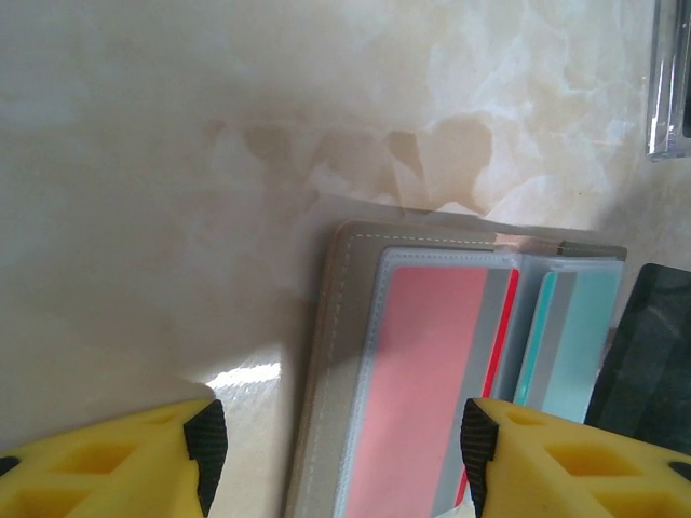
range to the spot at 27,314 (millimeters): 68
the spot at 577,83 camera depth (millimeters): 141
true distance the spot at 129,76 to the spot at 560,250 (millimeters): 145
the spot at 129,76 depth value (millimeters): 68
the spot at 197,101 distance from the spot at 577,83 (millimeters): 128
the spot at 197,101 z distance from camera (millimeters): 75
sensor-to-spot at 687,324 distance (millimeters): 153
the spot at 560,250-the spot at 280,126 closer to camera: spot at 280,126
